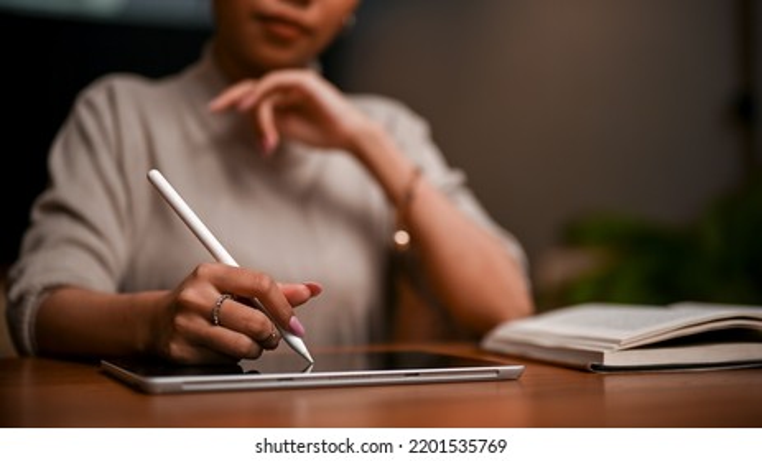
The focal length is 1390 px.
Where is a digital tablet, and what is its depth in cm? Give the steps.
Position in the image: (311, 374)
Endpoints: (104, 371), (522, 367)
Size in the image = sqrt((522 - 104)^2 + (371 - 367)^2) = 418 px
Real size ≈ 25.6 cm
Distance from the camera = focal length * real size / size in the image = 1390 * 25.6 / 418 = 85.1 cm
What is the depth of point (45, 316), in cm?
107.3
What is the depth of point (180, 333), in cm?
89.1
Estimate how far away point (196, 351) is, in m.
0.895
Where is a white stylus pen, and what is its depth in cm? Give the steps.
Position in the image: (216, 247)
Endpoints: (150, 172), (311, 363)
Size in the image = sqrt((311 - 150)^2 + (363 - 172)^2) = 250 px
Real size ≈ 16.4 cm
Distance from the camera = focal length * real size / size in the image = 1390 * 16.4 / 250 = 91.2 cm
